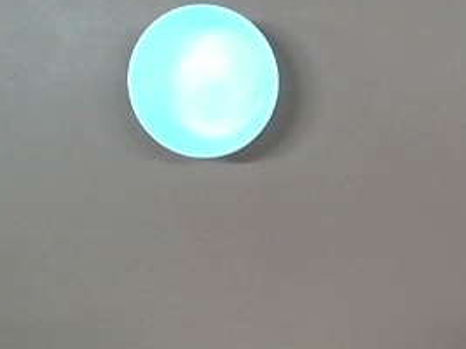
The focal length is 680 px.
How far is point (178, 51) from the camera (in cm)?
55.2
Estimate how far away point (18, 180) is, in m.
0.590
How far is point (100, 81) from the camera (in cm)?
57.7
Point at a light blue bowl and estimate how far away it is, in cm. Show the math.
Pixel: (203, 70)
Opposite edges: (149, 27), (257, 135)
Size in pixels = sqrt((257 - 149)^2 + (135 - 27)^2) = 153 px
Real size: about 12.1 cm
Depth = focal length * real size / size in pixels = 680 * 12.1 / 153 = 53.8 cm
